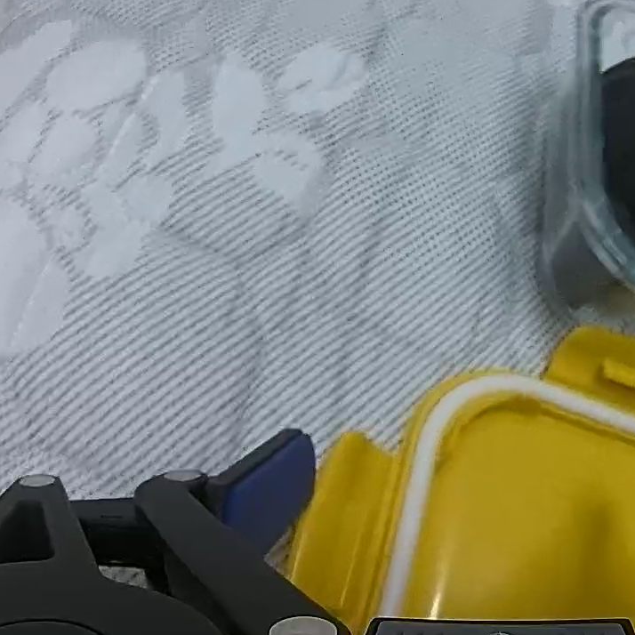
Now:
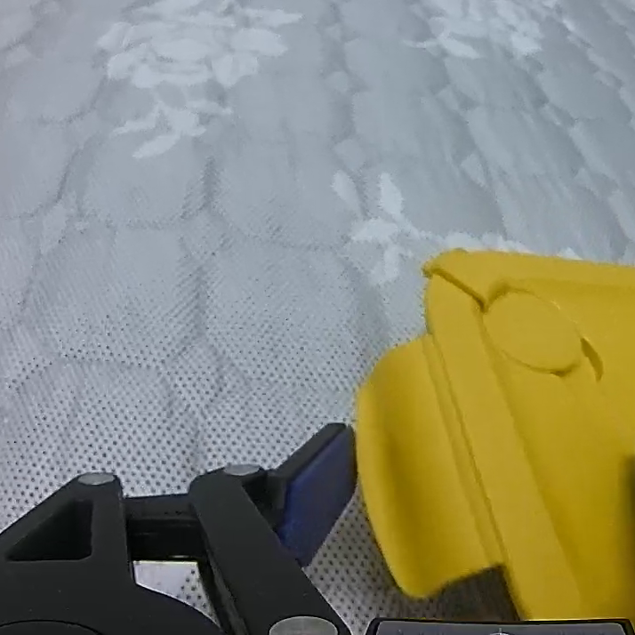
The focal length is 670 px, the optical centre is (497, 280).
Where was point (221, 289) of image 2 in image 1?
out of view
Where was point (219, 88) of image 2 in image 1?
out of view
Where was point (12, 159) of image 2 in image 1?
out of view
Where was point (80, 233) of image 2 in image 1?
out of view
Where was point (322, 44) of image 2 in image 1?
out of view
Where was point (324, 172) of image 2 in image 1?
out of view
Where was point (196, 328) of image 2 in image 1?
out of view
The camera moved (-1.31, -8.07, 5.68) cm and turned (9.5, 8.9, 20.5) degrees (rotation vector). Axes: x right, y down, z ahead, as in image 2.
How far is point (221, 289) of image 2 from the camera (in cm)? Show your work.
Same point in image 1: out of view, so can't triangulate
Depth by eye: about 24.4 cm
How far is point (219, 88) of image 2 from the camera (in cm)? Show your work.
Same point in image 1: out of view, so can't triangulate
Depth by eye: about 33.9 cm
